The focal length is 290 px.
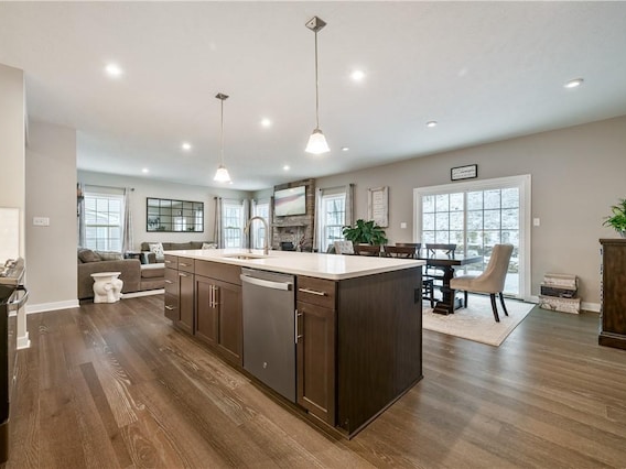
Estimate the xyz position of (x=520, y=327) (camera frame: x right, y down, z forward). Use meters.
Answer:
(2.39, 1.08, 3.46)

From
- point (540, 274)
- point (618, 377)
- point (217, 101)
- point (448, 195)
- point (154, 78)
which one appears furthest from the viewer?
point (448, 195)

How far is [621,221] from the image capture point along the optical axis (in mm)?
3179

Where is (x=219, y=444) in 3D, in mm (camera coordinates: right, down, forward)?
(-488, 1096, 1523)

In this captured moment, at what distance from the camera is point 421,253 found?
5.36 metres

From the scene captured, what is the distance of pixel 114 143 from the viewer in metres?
4.91

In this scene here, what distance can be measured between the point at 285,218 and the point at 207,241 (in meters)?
2.64

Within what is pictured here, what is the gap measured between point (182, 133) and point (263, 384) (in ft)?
12.9

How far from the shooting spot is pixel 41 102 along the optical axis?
3.34 m

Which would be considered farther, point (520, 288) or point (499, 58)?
point (520, 288)

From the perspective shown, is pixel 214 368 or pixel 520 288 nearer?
pixel 214 368

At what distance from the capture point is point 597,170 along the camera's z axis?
414cm

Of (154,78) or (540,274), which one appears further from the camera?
(540,274)

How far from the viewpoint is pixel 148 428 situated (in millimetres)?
1628

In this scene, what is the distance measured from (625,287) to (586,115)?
2.38 meters

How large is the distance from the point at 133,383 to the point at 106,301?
10.3 feet

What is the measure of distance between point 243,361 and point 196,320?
0.88 metres

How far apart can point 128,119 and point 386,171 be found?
4909 millimetres

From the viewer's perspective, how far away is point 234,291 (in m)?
2.31

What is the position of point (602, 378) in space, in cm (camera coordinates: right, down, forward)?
(216, 108, 226)

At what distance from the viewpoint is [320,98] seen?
3.35 meters

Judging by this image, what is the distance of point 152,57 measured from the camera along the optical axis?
2.51m

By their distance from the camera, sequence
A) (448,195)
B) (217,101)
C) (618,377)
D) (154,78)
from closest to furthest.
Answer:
(618,377) → (154,78) → (217,101) → (448,195)
